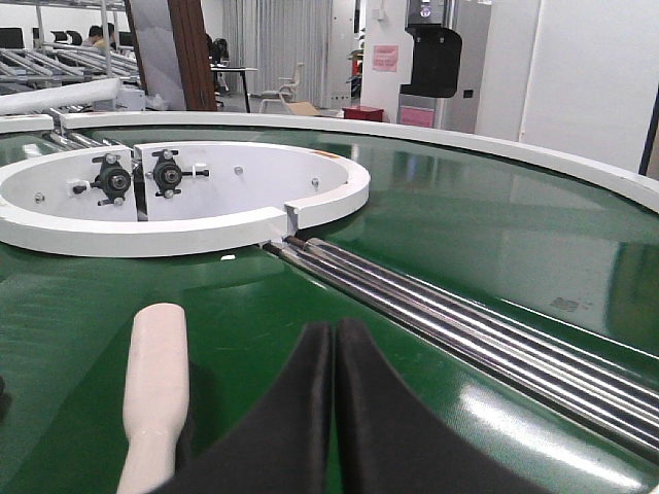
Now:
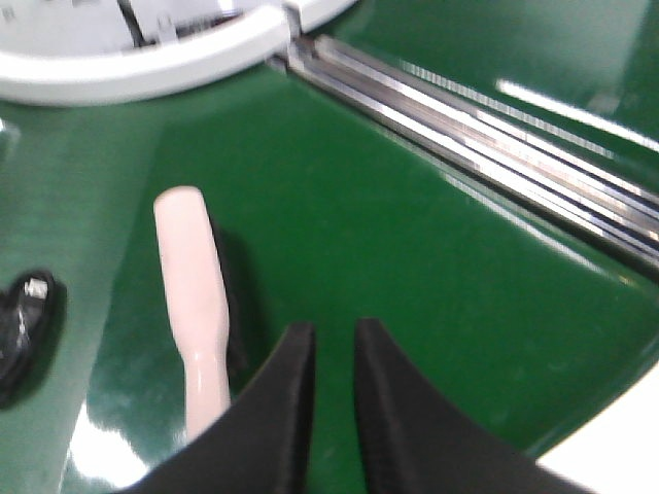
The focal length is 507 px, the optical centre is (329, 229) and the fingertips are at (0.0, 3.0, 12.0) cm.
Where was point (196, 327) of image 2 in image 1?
[151, 407]
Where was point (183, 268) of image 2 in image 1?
[151, 361]
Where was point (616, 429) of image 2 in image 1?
out of view
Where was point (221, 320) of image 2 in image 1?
[180, 407]
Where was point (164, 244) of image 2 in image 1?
[136, 342]
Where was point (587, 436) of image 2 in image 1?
out of view
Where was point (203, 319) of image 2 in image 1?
[160, 401]
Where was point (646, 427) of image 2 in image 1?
out of view
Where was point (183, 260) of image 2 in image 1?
[152, 356]
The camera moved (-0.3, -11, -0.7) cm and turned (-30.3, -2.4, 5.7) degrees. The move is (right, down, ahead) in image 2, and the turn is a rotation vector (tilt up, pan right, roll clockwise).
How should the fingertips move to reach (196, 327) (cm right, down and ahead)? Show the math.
Same point in image 1: (151, 407)
Lens distortion: small
With the camera's turn undone = (151, 407) rotated by (30.3, 2.4, -5.7) degrees = (187, 146)
Parallax in y = 146 - 327 = -181 px
Pixels from centre = 146 - 229 = -83 px
Depth = (focal length * move down - pixels from centre * move ahead) / parallax = (507 * (-11) - (-83) * (-0.7)) / (-181) = (-5577 - 58.1) / (-181) = -5635.1 / (-181) = 31.1 cm
Right of the camera = (x - centre x) * depth / focal length = (196 - 329) * 31.1 / 507 = -8.2 cm
Down from the camera = (y - centre y) * depth / focal length = (327 - 229) * 31.1 / 507 = 6.0 cm
From the fingertips = (right, down, depth) - fingertips = (-8.2, 6.0, 31.1) - (0.0, 3.0, 12.0) = (-8.2, 3.0, 19.1) cm
Would the fingertips close on that exact spot? no
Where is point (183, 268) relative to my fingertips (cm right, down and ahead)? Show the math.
Same point in image 1: (151, 361)
Lens distortion: small
With the camera's turn undone = (151, 361) rotated by (30.3, 2.4, -5.7) degrees = (176, 103)
Parallax in y = 103 - 268 = -165 px
Pixels from centre = 103 - 229 = -126 px
Depth = (focal length * move down - pixels from centre * move ahead) / parallax = (507 * (-11) - (-126) * (-0.7)) / (-165) = (-5577 - 88.2) / (-165) = -5665.2 / (-165) = 34.3 cm
Right of the camera = (x - centre x) * depth / focal length = (183 - 329) * 34.3 / 507 = -9.9 cm
Down from the camera = (y - centre y) * depth / focal length = (268 - 229) * 34.3 / 507 = 2.6 cm
From the fingertips = (right, down, depth) - fingertips = (-9.9, 2.6, 34.3) - (0.0, 3.0, 12.0) = (-9.9, -0.4, 22.3) cm
Would the fingertips close on that exact spot? no
